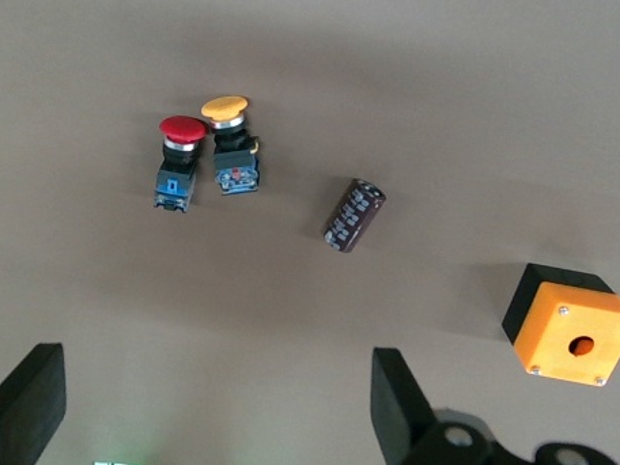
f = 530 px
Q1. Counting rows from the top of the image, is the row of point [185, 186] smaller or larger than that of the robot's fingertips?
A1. smaller

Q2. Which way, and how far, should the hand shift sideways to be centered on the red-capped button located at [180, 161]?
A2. 2.0 in to the left

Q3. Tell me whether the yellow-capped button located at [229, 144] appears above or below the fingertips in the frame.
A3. above

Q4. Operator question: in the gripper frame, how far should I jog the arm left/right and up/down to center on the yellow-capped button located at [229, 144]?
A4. 0.4 in to the left and 1.9 in up

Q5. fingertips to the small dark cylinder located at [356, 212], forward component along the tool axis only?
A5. 11.5 in

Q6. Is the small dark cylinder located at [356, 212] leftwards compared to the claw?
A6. no

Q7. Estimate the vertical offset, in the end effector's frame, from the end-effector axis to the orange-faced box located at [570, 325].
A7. 4.1 in down

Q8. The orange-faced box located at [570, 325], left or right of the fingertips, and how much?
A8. 11.0 in to the right

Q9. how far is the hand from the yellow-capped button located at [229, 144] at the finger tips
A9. 11.4 in

